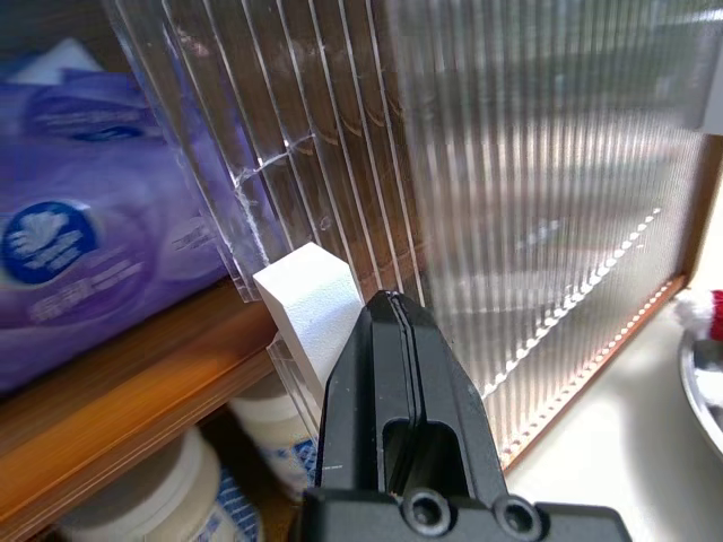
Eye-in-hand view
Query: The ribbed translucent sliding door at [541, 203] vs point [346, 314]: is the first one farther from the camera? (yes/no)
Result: yes
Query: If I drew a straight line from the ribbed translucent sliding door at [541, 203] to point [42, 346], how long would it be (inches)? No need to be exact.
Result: 7 inches
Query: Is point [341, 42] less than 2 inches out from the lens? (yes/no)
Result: no
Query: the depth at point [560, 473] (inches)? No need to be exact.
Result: 10 inches
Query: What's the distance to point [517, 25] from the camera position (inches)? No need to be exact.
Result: 5 inches
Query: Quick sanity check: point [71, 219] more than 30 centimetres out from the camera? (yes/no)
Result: no
